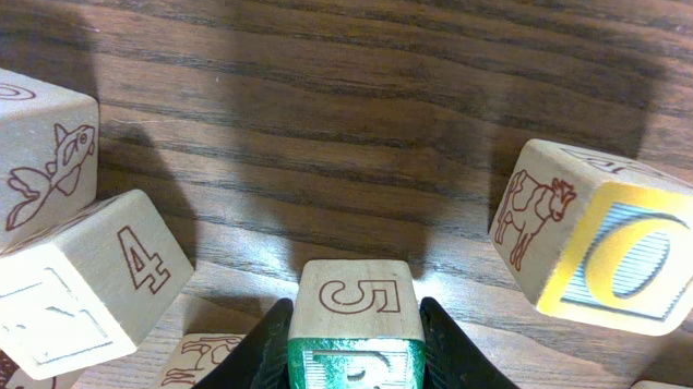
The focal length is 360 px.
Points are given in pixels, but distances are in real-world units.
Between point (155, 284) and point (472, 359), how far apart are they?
76 mm

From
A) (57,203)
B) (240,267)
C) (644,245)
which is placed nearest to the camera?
(644,245)

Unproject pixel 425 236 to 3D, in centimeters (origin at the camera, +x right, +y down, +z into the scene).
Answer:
(2.2, 1.2, 9.9)

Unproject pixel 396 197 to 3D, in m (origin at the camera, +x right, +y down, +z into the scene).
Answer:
(0.013, 0.001, 0.095)

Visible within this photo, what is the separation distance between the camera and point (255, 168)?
0.307ft

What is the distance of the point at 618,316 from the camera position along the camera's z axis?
0.230ft

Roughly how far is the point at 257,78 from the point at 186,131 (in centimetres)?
2.3

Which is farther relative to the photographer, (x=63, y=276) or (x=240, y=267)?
(x=240, y=267)

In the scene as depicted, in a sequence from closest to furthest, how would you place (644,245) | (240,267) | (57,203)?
(644,245)
(57,203)
(240,267)

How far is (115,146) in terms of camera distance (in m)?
0.093

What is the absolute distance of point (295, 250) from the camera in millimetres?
103

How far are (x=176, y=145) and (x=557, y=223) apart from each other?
90 mm

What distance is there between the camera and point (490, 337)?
0.112m

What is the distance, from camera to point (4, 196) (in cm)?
7.0

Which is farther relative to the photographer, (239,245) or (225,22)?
(239,245)

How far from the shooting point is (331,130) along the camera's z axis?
8.9 cm

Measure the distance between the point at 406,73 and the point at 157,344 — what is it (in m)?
0.117

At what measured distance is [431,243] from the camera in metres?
0.100

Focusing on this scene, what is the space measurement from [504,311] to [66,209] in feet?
0.406

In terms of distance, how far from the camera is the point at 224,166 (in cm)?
9.4

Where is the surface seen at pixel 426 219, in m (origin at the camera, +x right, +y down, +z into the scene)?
(0.022, 0.007, 0.097)

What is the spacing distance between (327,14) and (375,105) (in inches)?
0.90
